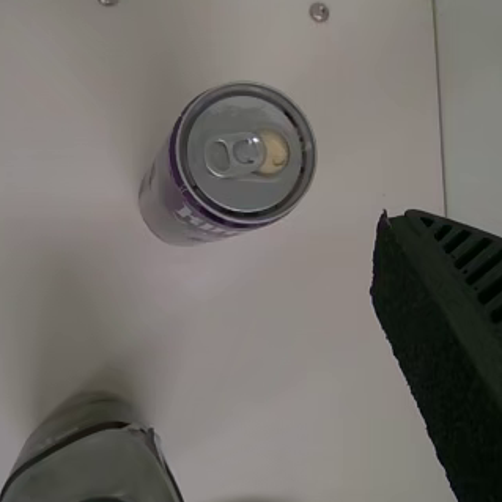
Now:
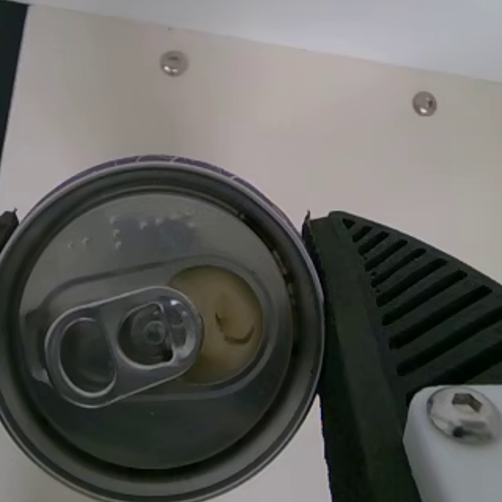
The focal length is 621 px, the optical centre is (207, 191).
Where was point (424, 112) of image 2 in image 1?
[319, 19]
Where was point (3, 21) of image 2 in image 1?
out of view
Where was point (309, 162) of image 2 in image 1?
[230, 67]
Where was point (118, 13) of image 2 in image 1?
out of view
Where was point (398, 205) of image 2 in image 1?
[307, 95]
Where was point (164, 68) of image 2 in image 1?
[100, 0]
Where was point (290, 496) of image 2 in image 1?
[248, 336]
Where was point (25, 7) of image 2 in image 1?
out of view
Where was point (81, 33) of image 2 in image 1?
out of view
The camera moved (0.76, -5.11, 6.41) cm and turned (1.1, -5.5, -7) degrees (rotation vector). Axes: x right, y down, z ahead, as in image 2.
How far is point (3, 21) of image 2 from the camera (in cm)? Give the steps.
Match in image 1: out of view, so can't triangulate
Depth ≈ 31.8 cm
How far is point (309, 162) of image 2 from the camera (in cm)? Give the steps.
Match in image 1: (230, 67)
Lens distortion: small
With the camera's turn undone = (230, 67) rotated by (-1.1, 5.5, 7) degrees = (304, 86)
Shift in y = 86 - 162 = -76 px
Pixels from centre = 86 - 191 = -105 px
Depth = (focal length * move down - pixels from centre * move ahead) / shift = (621 * (-5.11) - (-105) * 6.41) / (-76) = (-3173.31 - (-673.05)) / (-76) = -2500.26 / (-76) = 32.9 cm
